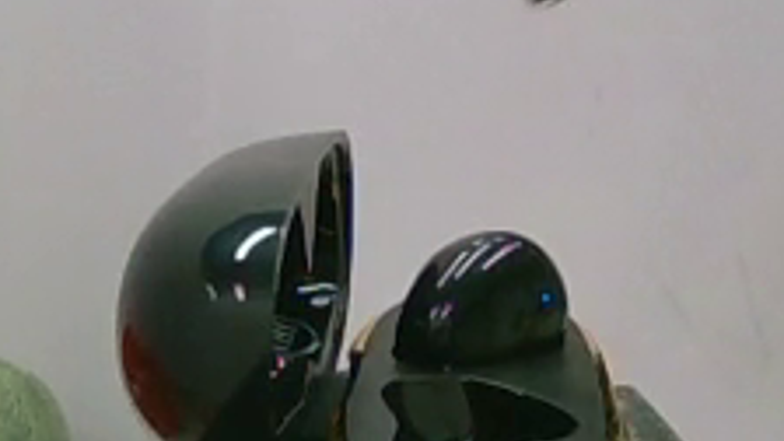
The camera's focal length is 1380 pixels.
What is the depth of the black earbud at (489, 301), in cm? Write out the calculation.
True size: about 1.6 cm
Edge pixels: (404, 301), (565, 301)
Size in the image = 565 - 404 = 161 px
Distance = focal length * true size / size in the image = 1380 * 1.6 / 161 = 13.7 cm
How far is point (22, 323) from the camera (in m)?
0.937
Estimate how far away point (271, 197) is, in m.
0.115
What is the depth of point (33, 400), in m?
0.787
